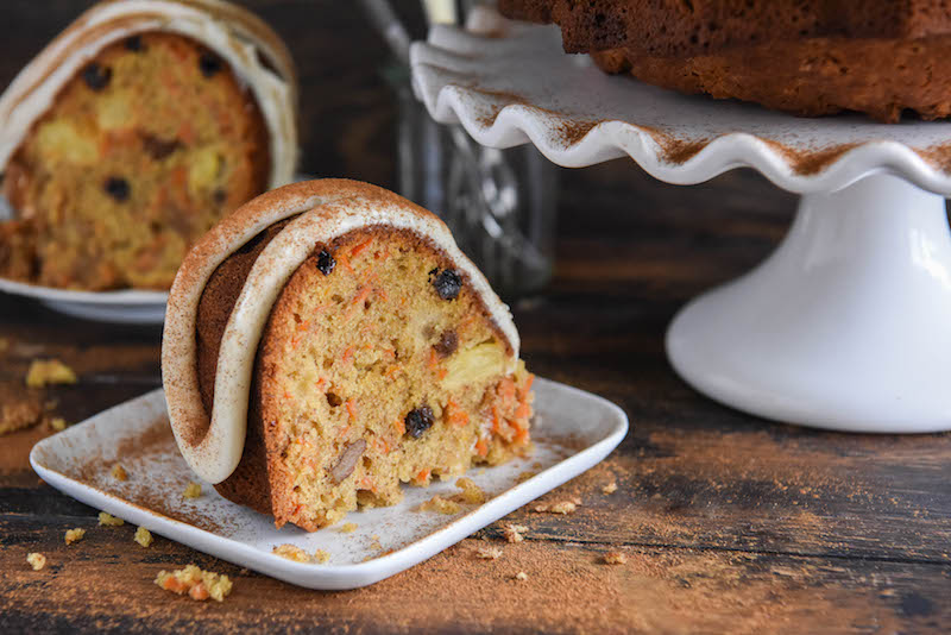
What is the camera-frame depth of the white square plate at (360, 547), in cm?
75.4
